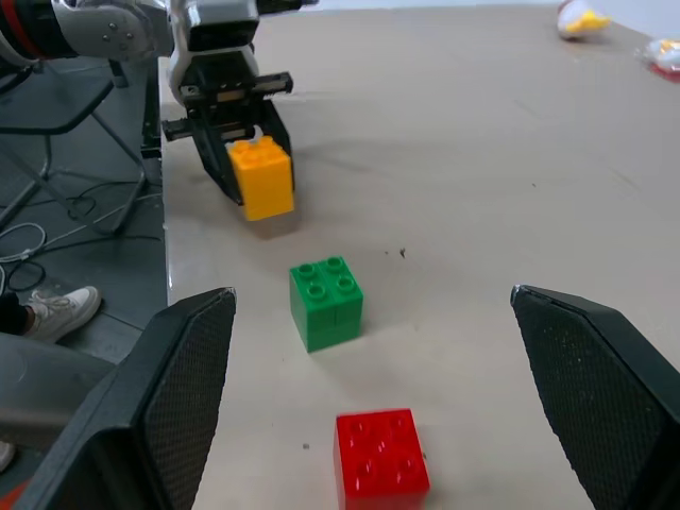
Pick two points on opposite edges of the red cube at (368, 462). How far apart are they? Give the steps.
Actual size: about 3.1 cm
Edge pixels: (336, 466), (422, 458)
Size in pixels = sqrt((422 - 336)^2 + (466 - 458)^2) = 86 px
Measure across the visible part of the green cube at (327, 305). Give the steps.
Actual size: about 4.6 cm
Edge pixels: (314, 261), (339, 344)
Size in pixels = sqrt((339 - 314)^2 + (344 - 261)^2) = 87 px
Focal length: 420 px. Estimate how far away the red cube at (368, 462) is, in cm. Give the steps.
Depth = focal length * actual size / size in pixels = 420 * 3.1 / 86 = 15.1 cm
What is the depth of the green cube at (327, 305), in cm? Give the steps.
Depth = focal length * actual size / size in pixels = 420 * 4.6 / 87 = 22.2 cm
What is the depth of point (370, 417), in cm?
16.4
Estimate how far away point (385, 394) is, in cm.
20.5
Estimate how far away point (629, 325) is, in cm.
7.4
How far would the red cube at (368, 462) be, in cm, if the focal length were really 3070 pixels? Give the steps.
Depth = focal length * actual size / size in pixels = 3070 * 3.1 / 86 = 110.7 cm
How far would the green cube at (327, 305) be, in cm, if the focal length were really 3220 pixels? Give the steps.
Depth = focal length * actual size / size in pixels = 3220 * 4.6 / 87 = 170.3 cm
